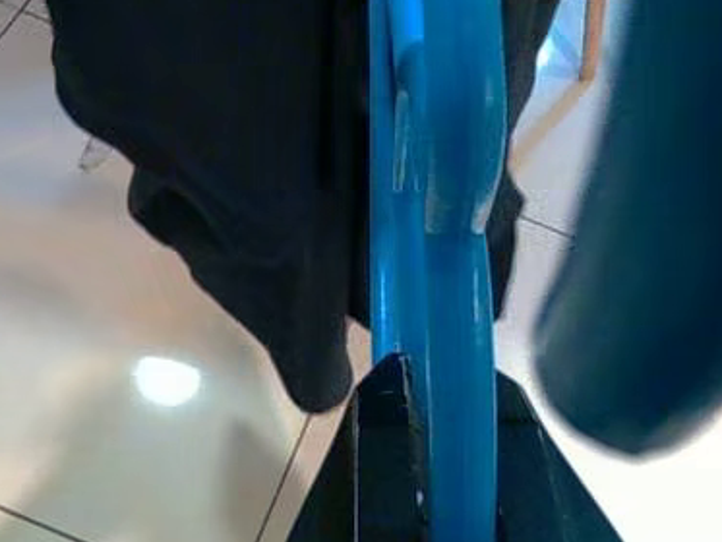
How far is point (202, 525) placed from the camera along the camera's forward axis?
0.808 metres

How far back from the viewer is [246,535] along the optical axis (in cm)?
81.8

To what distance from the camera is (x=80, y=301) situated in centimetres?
90.3

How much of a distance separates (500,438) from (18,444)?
0.843m

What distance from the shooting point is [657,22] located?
91 mm

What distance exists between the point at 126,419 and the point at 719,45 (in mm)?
836

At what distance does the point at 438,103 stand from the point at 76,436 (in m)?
0.841

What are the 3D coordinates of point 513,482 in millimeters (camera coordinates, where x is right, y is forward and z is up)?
(15, 76, -20)

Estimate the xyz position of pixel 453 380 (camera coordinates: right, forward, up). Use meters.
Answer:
(0.008, 0.069, -0.010)

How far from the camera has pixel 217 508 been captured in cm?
82.4

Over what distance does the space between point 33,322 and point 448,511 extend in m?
0.896

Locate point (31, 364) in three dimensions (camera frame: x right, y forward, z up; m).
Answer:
(-0.358, 0.859, -0.102)

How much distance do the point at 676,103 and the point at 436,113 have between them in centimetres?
4.1

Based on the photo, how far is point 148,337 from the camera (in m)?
0.895

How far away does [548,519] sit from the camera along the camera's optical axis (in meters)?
0.072

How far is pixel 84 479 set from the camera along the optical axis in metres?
0.812

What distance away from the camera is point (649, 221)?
10.8 centimetres

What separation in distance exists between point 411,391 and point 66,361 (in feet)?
2.779
